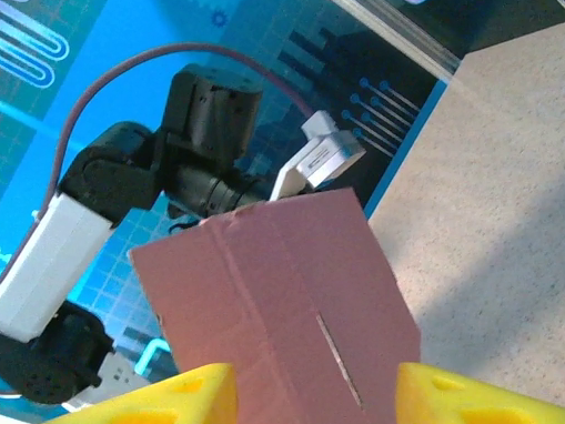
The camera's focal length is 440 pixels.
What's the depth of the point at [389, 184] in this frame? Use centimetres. 87 cm
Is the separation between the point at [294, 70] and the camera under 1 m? Yes
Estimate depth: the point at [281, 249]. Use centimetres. 16 cm
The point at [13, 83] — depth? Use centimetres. 76 cm
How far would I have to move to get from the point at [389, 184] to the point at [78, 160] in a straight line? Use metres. 0.64 m
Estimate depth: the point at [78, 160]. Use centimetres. 36 cm
